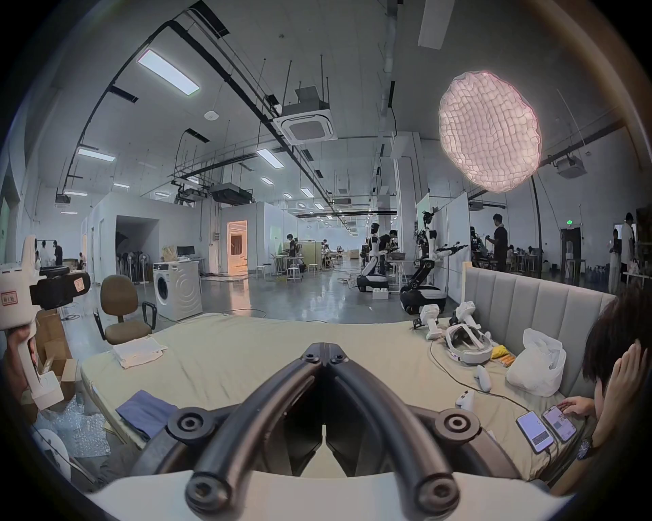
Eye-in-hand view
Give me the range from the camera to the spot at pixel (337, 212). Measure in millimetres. 7627
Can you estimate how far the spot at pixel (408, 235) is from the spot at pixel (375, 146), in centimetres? 364.8
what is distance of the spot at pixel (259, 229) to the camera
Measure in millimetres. 6987
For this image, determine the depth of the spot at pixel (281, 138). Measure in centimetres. 382.4
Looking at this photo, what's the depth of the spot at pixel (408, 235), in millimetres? 5746
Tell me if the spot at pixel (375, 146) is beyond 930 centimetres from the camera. no
